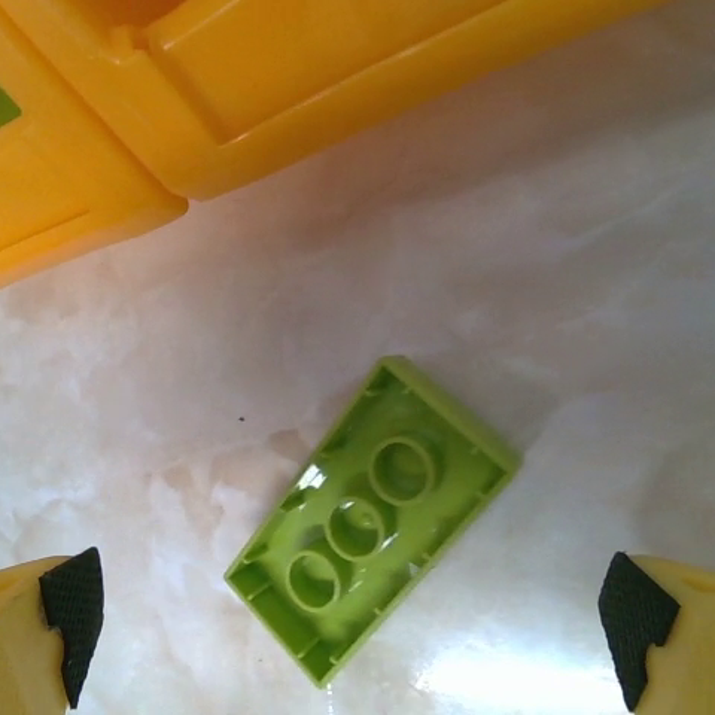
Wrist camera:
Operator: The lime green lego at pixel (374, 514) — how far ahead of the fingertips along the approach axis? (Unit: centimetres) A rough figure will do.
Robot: Approximately 2 cm.
